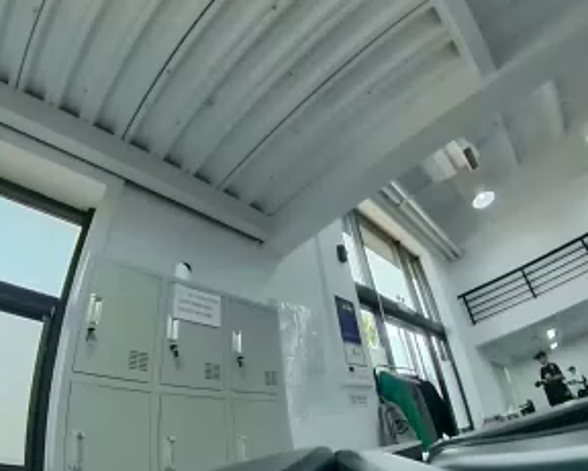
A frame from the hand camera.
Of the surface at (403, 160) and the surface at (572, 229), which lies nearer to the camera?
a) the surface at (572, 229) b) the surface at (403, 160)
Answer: b
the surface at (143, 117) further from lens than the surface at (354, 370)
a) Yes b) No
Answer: b
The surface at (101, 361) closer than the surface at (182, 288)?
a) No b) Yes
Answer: b
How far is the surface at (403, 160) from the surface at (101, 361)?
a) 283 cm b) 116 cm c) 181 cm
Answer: c
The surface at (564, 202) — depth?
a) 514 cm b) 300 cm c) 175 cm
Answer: a
